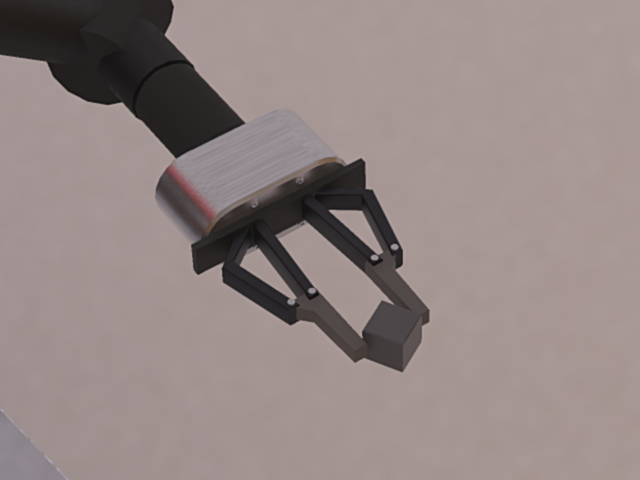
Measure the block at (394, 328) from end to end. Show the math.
Actual size ~ 3.6 cm
Endpoints: (381, 364), (402, 308)
Apparent size = sqrt((402 - 381)**2 + (364 - 308)**2) = 60 px
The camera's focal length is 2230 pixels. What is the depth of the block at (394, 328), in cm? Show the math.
Depth = focal length * actual size / apparent size = 2230 * 3.6 / 60 = 133.8 cm
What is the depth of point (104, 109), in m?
2.662
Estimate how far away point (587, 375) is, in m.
2.366
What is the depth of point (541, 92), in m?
2.662
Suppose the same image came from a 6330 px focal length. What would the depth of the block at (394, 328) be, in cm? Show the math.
Depth = focal length * actual size / apparent size = 6330 * 3.6 / 60 = 379.8 cm
